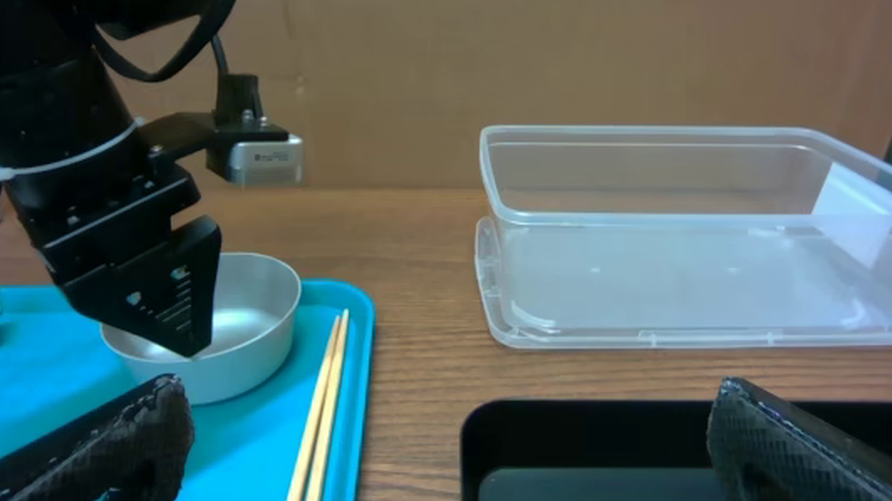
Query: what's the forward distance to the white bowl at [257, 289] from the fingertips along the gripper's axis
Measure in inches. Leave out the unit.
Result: 11
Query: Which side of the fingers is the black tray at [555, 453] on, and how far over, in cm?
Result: right: 6
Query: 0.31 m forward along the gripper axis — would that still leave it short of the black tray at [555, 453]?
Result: no
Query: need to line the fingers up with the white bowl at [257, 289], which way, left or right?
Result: left
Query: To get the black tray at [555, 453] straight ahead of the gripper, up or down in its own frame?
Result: down
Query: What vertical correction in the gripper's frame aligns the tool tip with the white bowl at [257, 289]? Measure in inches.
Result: down: 6
